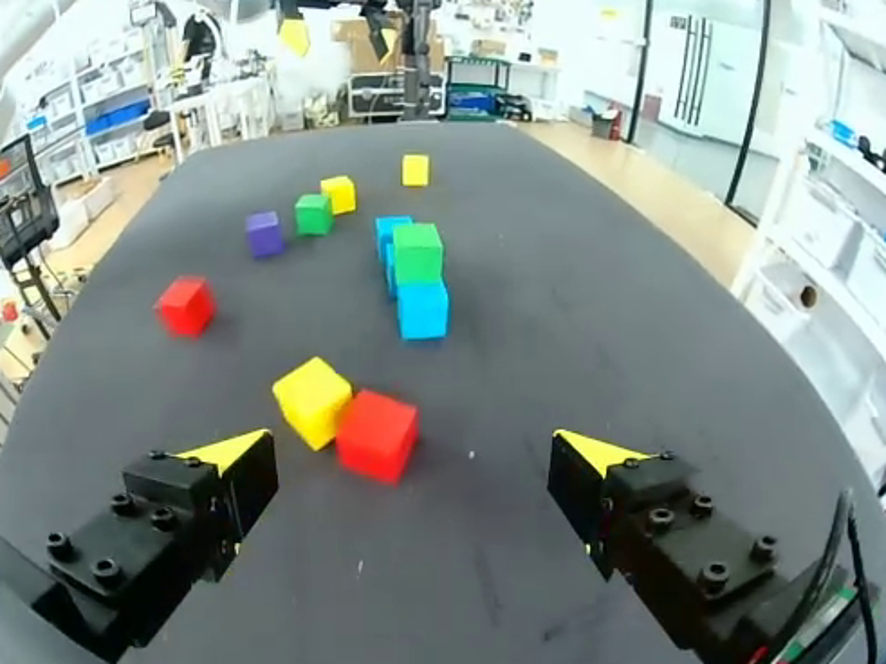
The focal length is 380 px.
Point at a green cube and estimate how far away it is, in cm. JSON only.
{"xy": [417, 242], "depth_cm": 23.6}
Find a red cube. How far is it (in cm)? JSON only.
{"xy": [381, 424], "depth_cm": 16.7}
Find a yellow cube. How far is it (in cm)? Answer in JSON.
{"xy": [313, 396], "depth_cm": 17.7}
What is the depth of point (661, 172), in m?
3.04
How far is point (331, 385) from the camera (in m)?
0.18
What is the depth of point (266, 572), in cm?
13.0
